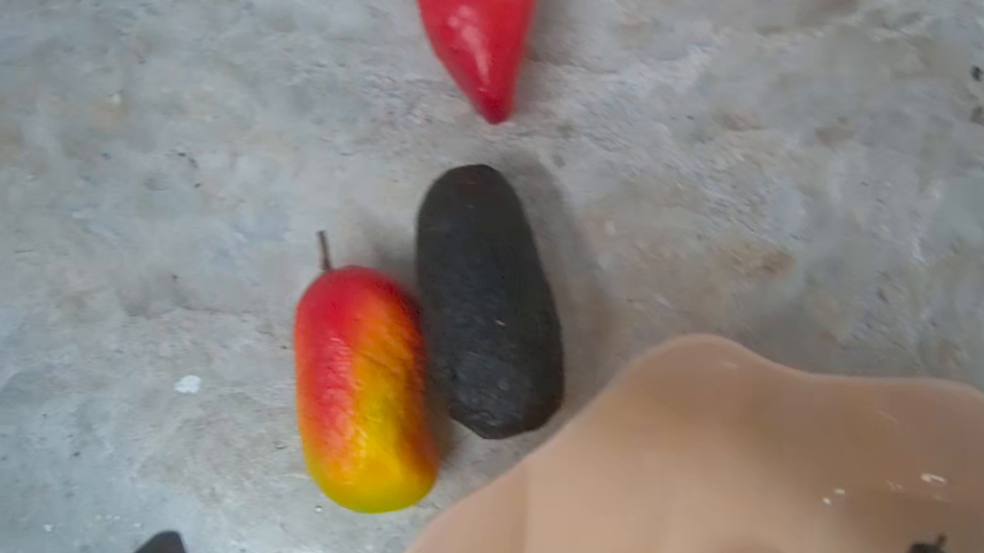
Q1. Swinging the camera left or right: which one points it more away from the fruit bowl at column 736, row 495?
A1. left

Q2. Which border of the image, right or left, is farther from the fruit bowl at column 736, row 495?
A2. left

